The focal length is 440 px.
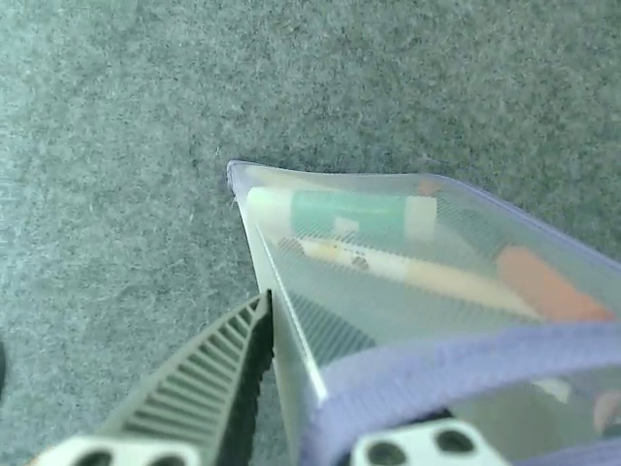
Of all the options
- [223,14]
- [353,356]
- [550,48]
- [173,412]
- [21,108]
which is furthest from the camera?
[550,48]

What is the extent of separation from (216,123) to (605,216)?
0.294 meters

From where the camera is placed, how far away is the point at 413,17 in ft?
0.939

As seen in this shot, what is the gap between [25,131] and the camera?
9.18 inches

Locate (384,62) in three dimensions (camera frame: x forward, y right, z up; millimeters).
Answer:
(282, 49, 111)

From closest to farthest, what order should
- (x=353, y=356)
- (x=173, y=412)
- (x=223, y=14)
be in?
(x=173, y=412), (x=353, y=356), (x=223, y=14)

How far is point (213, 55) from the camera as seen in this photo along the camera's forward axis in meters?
0.256

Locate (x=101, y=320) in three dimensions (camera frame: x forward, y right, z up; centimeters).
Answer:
(24.7, -11.6, -4.8)

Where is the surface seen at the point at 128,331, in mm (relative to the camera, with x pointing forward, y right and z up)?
(251, -103, -55)

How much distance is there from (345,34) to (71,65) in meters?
0.160

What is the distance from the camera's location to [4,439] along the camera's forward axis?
0.237 meters

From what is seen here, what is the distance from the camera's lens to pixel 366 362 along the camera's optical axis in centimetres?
10.2

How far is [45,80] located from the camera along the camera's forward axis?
234mm

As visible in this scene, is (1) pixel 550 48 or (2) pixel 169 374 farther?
(1) pixel 550 48

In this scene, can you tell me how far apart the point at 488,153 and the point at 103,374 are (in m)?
0.282

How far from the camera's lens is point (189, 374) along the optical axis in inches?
3.73

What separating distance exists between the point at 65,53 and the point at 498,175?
279 millimetres

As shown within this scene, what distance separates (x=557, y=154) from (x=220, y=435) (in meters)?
0.325

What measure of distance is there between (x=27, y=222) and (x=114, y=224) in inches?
1.69

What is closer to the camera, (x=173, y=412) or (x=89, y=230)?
(x=173, y=412)

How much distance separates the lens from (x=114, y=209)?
0.807ft

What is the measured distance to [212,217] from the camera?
25.9cm

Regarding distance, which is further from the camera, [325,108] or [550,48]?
[550,48]
